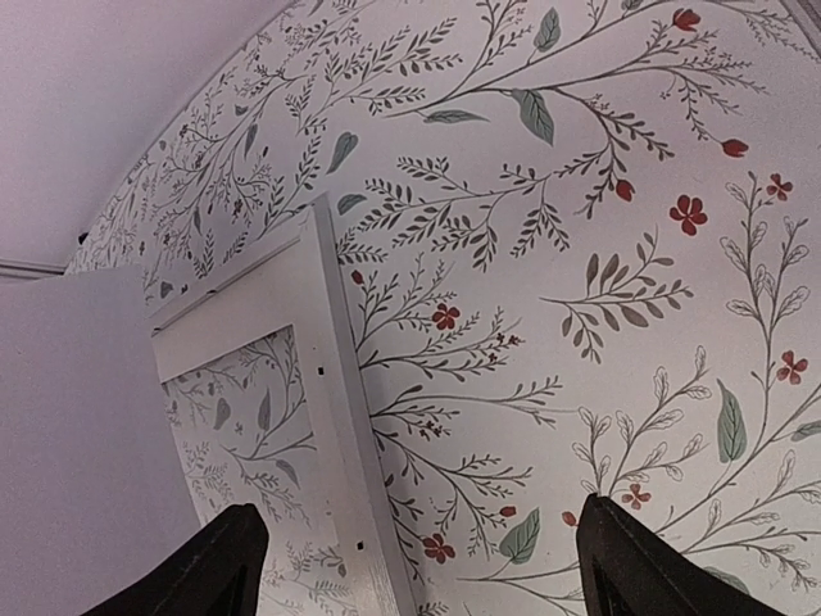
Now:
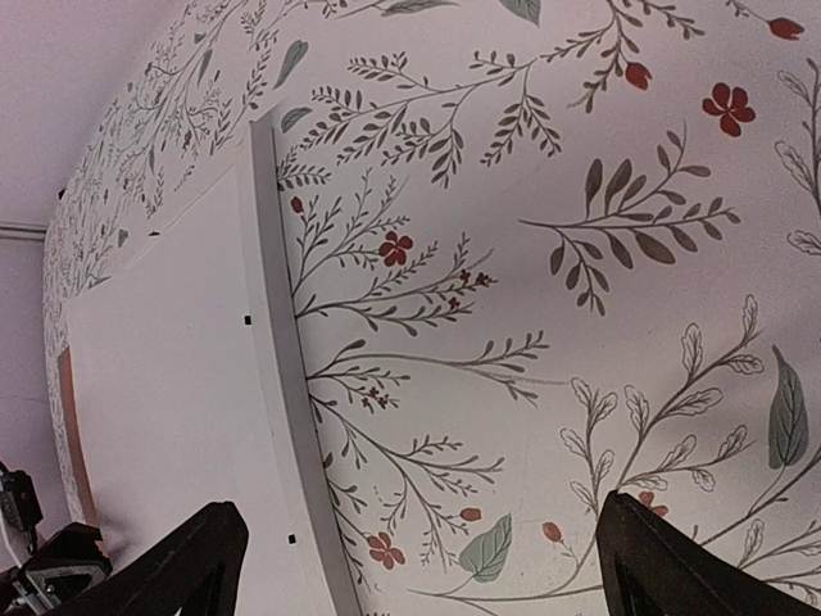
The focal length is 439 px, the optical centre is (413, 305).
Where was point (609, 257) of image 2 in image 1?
[603, 323]
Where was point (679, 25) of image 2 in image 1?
[656, 148]
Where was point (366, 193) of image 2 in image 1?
[419, 272]
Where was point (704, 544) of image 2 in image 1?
[678, 521]
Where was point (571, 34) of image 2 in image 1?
[577, 154]
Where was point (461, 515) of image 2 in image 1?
[500, 512]
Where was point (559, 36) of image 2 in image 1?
[568, 156]
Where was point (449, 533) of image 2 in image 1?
[491, 527]
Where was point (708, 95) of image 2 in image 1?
[674, 205]
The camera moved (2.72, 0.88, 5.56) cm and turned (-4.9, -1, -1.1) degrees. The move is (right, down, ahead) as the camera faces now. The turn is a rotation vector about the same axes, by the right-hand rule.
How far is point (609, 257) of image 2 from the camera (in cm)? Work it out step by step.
Match in image 1: (603, 323)
Lens distortion: too large to triangulate
Estimated depth ≈ 12.2 cm
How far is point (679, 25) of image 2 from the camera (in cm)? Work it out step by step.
Match in image 1: (656, 148)
Lens distortion: too large to triangulate
Estimated depth ≈ 10.4 cm
